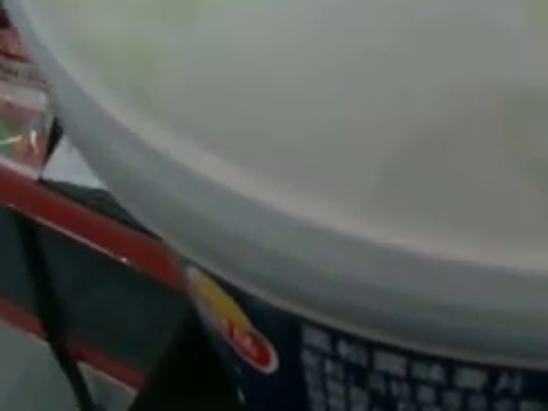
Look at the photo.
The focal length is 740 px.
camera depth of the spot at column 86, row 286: 120.3 cm
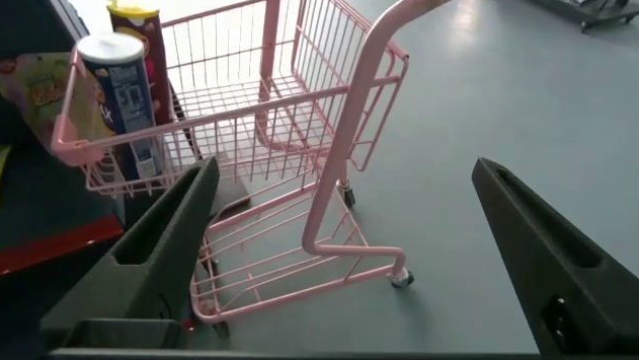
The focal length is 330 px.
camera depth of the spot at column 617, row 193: 129.7 cm
